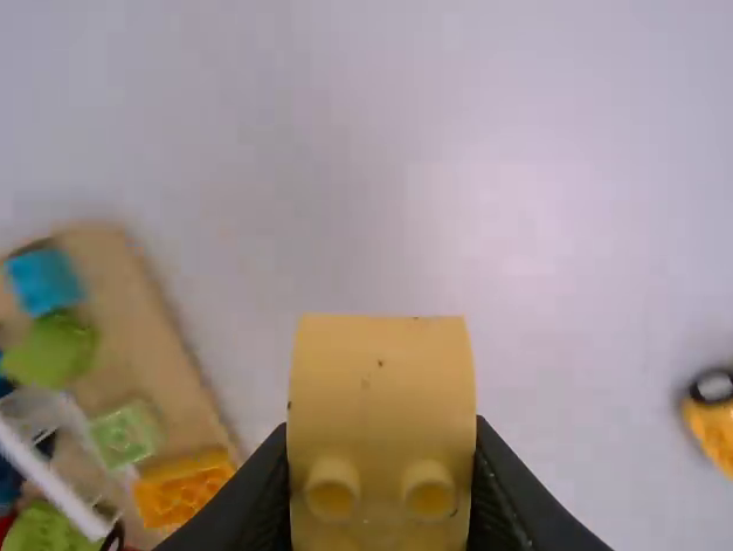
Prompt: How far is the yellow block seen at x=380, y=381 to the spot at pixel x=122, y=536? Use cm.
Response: 32.1 cm

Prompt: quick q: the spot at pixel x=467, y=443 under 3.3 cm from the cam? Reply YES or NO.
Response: NO

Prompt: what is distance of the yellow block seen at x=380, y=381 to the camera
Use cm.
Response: 7.5 cm

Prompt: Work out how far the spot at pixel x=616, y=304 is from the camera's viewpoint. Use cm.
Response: 26.4 cm

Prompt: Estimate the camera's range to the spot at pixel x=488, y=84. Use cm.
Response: 24.8 cm

